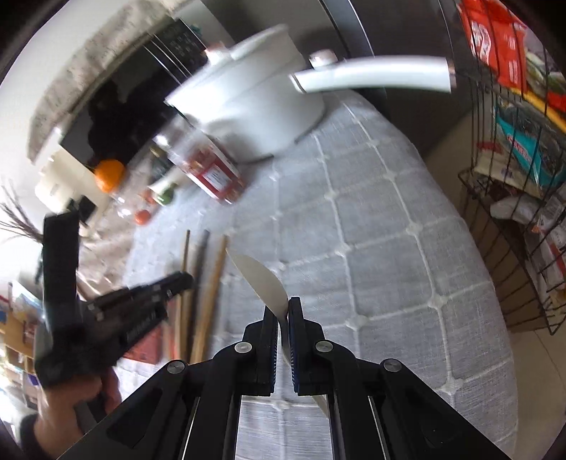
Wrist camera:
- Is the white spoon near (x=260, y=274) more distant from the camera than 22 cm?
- no
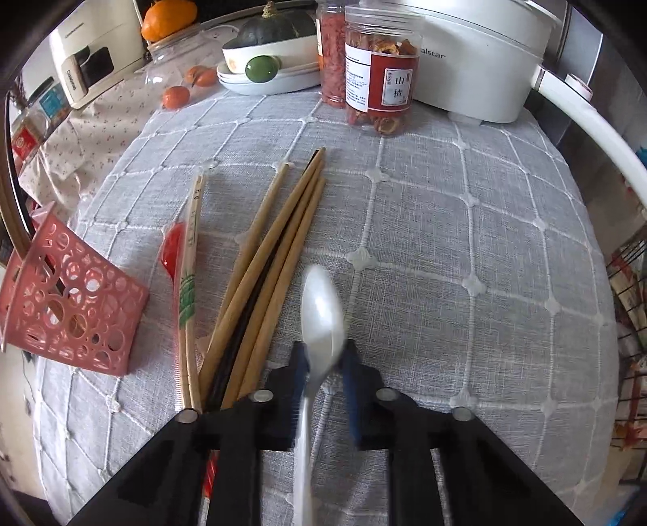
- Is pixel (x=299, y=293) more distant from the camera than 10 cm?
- yes
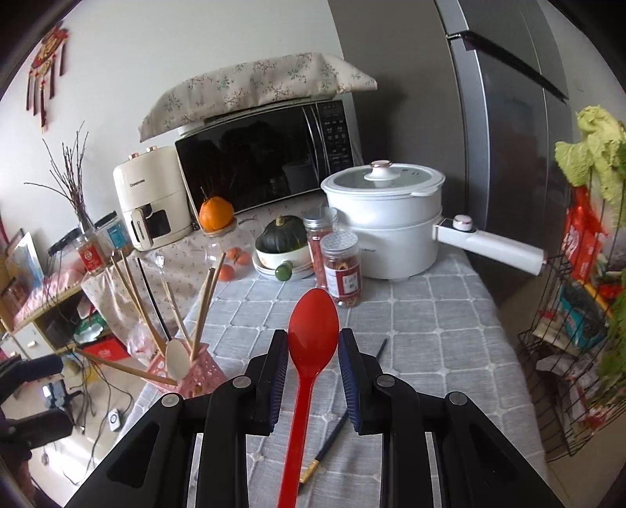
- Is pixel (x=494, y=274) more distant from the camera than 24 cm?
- yes
